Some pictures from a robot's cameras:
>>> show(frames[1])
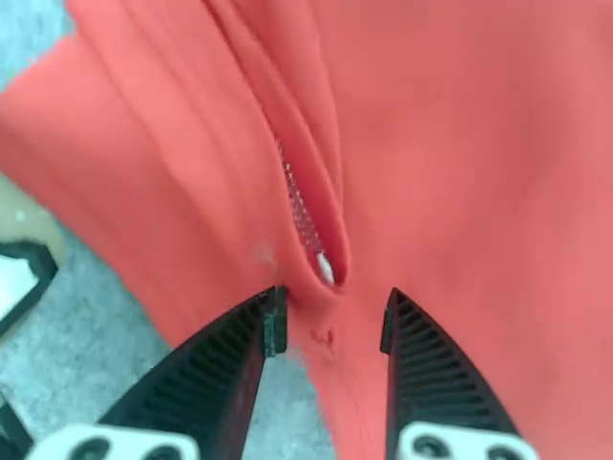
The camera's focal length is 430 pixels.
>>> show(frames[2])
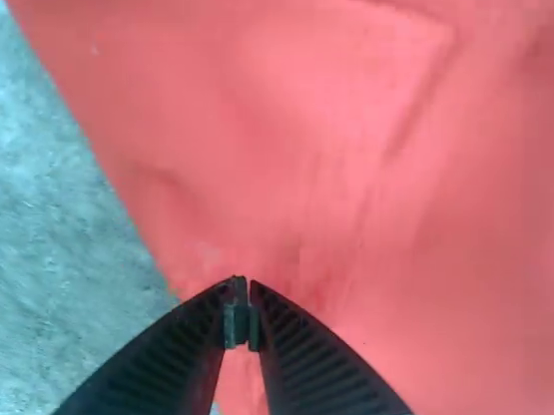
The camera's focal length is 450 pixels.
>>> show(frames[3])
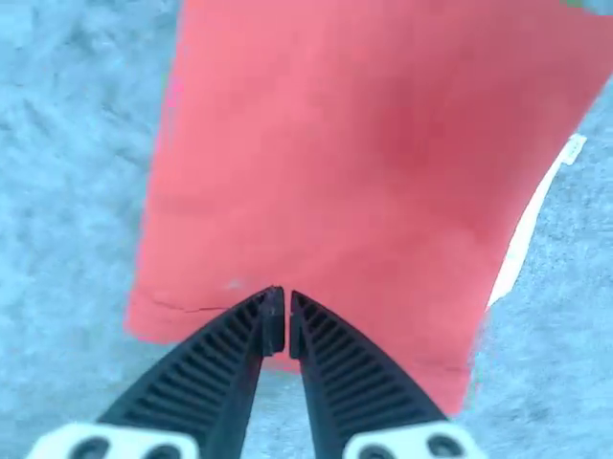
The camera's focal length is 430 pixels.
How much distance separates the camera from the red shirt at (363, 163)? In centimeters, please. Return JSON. {"estimate_cm": 17.4}
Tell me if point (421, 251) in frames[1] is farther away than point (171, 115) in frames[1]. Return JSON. {"estimate": true}
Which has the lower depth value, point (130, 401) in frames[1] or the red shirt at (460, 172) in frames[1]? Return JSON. {"estimate": "point (130, 401) in frames[1]"}
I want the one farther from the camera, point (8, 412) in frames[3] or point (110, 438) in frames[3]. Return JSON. {"estimate": "point (8, 412) in frames[3]"}
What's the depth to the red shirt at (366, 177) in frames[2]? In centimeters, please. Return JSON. {"estimate_cm": 13.0}
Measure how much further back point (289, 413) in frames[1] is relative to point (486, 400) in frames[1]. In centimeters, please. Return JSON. {"estimate_cm": 10.2}
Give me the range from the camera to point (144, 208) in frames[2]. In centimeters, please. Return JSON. {"estimate_cm": 13.7}
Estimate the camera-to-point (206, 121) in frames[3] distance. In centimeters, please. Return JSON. {"estimate_cm": 16.0}
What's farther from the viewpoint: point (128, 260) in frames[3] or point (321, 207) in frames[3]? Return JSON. {"estimate": "point (128, 260) in frames[3]"}
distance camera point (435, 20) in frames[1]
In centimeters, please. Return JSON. {"estimate_cm": 12.1}
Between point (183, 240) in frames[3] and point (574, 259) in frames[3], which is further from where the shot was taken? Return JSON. {"estimate": "point (574, 259) in frames[3]"}
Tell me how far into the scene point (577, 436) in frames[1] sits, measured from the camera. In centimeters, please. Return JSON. {"estimate_cm": 18.2}
